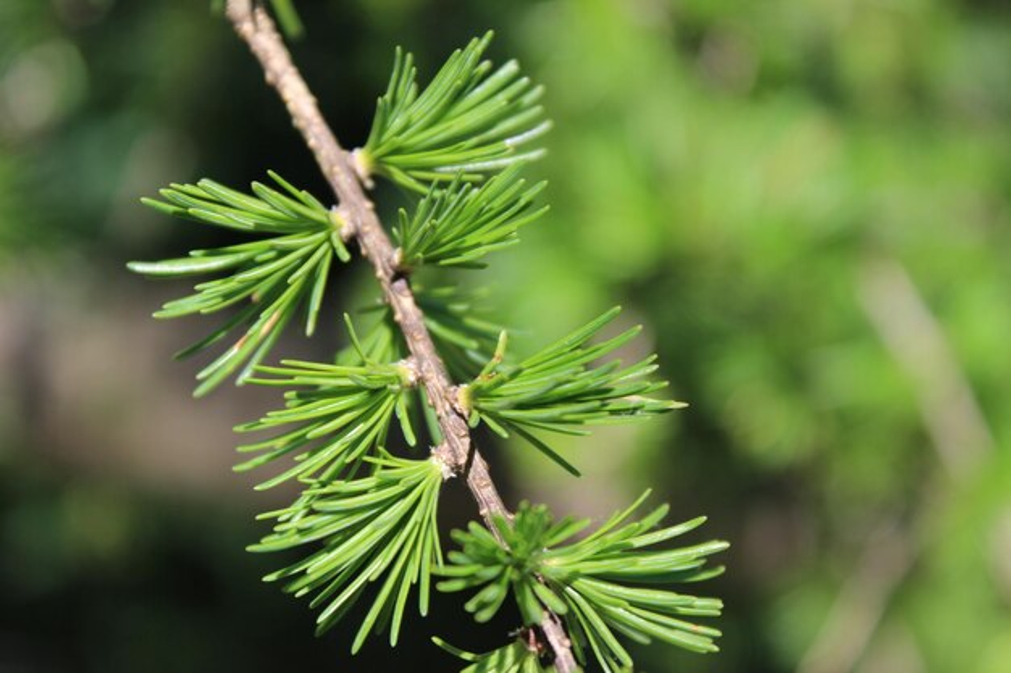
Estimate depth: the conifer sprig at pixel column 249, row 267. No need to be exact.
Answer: 29 cm.
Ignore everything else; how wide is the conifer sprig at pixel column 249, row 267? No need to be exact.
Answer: 4 cm.
